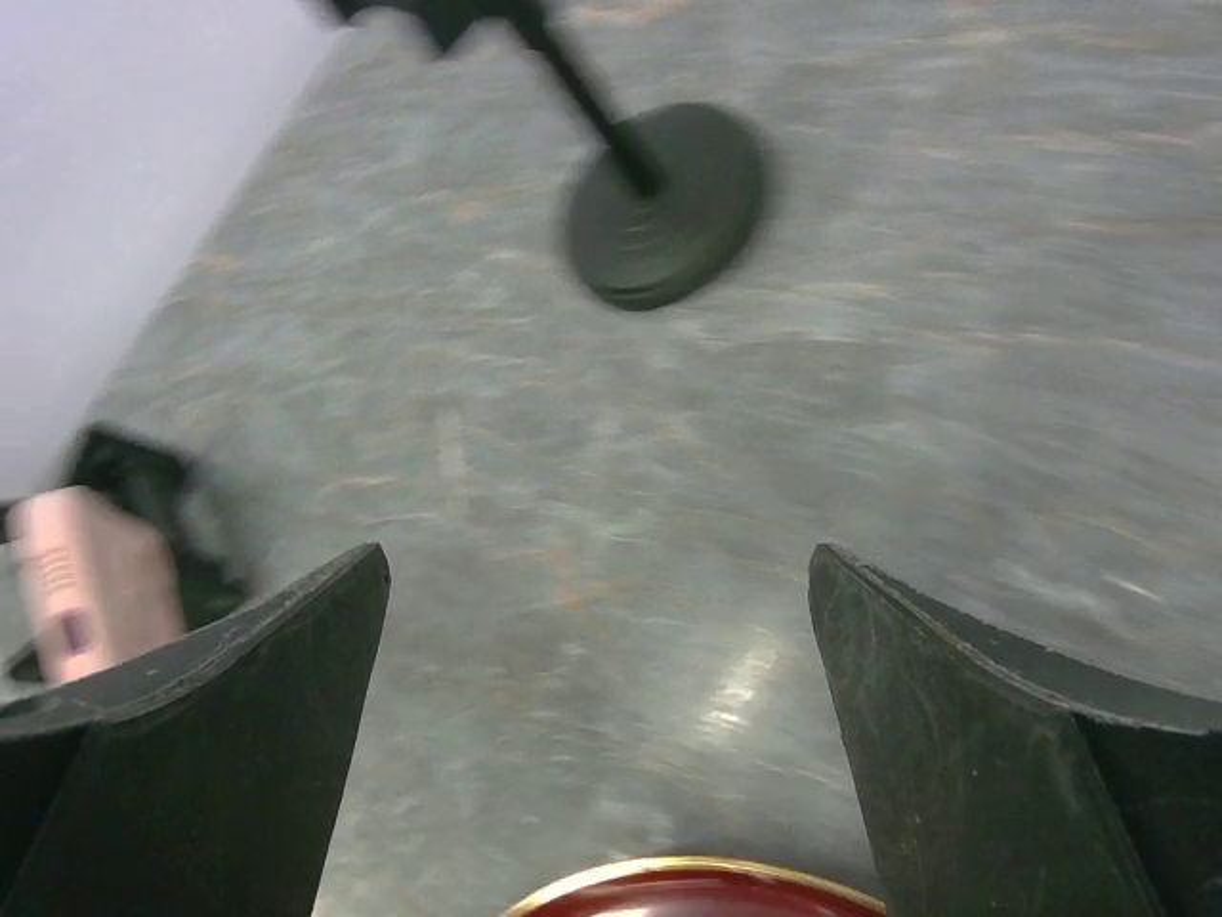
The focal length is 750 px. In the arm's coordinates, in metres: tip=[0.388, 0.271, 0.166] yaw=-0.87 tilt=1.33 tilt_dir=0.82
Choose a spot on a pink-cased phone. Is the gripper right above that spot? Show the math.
Pink-cased phone: pixel (100, 591)
Where the gripper would land: (788, 673)
Gap right in the image: about -0.131 m
Gap up in the image: about 0.006 m
Image right, in the arm's axes = (cos(yaw), sin(yaw)) = (cos(-0.87), sin(-0.87)) = (0.645, -0.764)
Image up, in the arm's axes = (-sin(yaw), cos(yaw)) = (0.764, 0.645)
Move = gap right * image right + gap up * image up = -0.131 * (0.645, -0.764) + 0.006 * (0.764, 0.645) = (-0.080, 0.104) m
Goal = tip + move = (0.388, 0.271) + (-0.080, 0.104) = (0.308, 0.375) m
Length of the move = sqrt((-0.080)^2 + 0.104^2) = 0.131 m
Lined up (within 0.02 m)? 0.131 >= 0.02, so no
